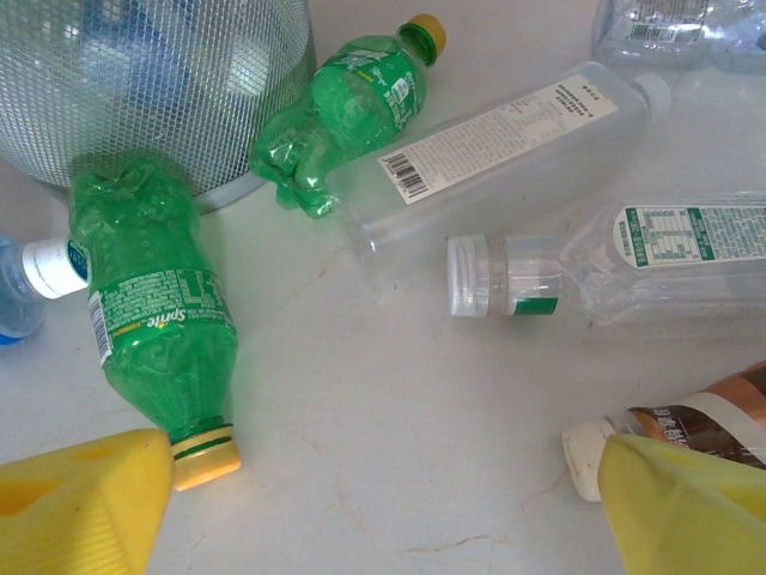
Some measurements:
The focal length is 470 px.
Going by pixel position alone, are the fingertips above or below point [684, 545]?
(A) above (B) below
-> (A)
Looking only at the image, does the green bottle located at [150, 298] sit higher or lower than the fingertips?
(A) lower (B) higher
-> (B)
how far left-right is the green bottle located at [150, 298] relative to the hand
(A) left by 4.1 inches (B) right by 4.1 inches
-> (A)
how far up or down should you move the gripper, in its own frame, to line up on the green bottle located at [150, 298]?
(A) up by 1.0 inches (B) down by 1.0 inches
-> (B)
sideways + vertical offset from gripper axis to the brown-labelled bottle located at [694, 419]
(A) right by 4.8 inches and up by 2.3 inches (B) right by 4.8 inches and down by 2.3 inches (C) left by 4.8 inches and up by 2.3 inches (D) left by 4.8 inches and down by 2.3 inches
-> (B)
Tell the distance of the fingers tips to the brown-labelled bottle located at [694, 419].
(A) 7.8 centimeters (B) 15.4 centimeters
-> (B)
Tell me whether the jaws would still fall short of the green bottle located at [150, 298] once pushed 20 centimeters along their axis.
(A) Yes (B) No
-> (B)
